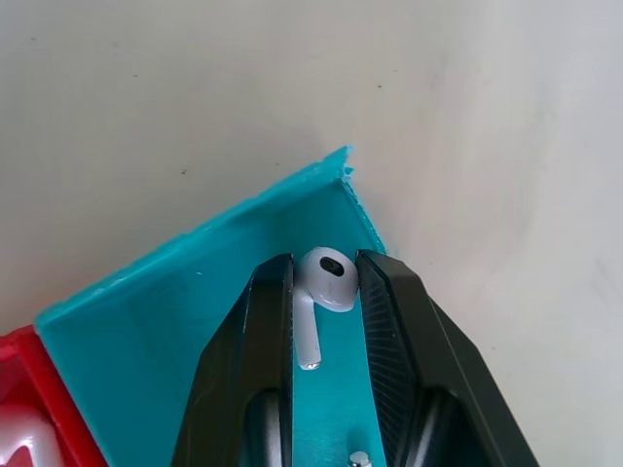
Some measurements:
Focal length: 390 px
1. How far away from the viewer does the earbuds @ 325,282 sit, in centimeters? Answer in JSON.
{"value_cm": 9.4}
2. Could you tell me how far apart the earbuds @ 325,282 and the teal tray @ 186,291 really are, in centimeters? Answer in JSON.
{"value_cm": 3.8}
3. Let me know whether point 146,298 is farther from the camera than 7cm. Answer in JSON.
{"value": true}
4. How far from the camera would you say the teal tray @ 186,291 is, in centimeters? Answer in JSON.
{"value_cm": 10.3}
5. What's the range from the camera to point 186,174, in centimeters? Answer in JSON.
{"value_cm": 10.7}
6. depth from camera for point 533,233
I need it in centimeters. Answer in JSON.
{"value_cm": 11.5}
